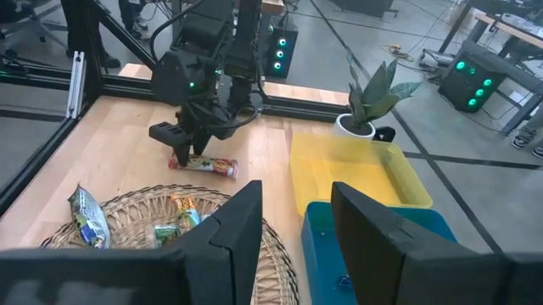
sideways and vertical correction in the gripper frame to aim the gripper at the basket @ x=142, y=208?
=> The sideways and vertical offset from the gripper's axis to the basket @ x=142, y=208 is 23.0 cm left and 19.8 cm down.
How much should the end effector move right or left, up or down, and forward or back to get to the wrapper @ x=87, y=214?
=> The hand-frame displacement from the fingertips to the wrapper @ x=87, y=214 is 28.8 cm left, 17.8 cm down and 25.5 cm forward.
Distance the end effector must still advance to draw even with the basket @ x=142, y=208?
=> Depth-wise, along the approach, the basket @ x=142, y=208 lies in front of the fingers by 30.4 cm.
